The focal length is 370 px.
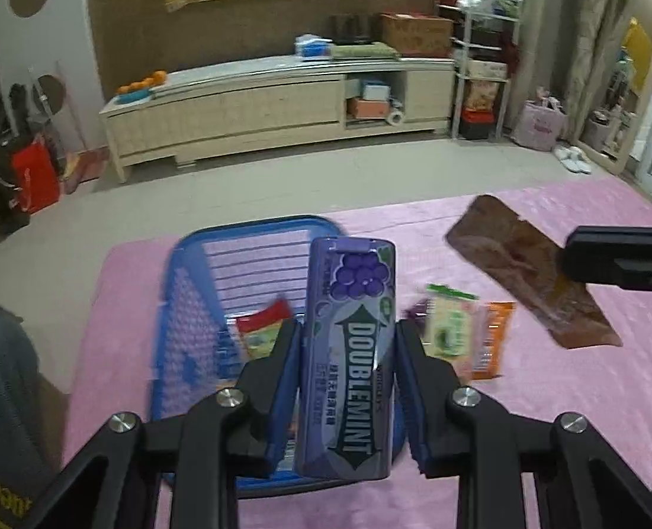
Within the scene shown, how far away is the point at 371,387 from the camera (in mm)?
101

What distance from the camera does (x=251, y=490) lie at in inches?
7.30

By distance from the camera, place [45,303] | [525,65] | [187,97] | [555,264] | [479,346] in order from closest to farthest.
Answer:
[555,264]
[479,346]
[45,303]
[187,97]
[525,65]

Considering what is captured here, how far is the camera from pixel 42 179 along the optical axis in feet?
4.574

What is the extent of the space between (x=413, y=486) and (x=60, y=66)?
86.66 inches

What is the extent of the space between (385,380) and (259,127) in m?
1.644

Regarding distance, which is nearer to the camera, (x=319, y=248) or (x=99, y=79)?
(x=319, y=248)

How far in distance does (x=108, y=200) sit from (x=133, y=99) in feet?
1.586

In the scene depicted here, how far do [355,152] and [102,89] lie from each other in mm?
1444

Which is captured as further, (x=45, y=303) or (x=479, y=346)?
(x=45, y=303)

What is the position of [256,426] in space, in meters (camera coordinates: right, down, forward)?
(-0.016, 0.037, 0.076)

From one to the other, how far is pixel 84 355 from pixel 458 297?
1.622ft

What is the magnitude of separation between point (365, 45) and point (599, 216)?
4.487 ft

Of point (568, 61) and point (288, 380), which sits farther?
point (568, 61)

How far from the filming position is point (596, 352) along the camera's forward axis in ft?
1.218

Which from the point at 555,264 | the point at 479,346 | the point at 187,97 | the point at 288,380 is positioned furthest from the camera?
the point at 187,97

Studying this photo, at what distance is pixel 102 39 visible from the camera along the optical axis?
4.450 ft

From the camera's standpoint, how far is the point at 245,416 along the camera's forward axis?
7.7 cm

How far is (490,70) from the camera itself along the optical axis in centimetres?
151.7

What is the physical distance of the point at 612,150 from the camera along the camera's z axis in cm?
168.3

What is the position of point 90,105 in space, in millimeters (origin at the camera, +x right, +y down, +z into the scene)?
(-1310, -834, 1543)

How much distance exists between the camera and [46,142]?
140.7 cm

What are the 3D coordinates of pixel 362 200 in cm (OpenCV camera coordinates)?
(14.2, -25.2, 141.0)
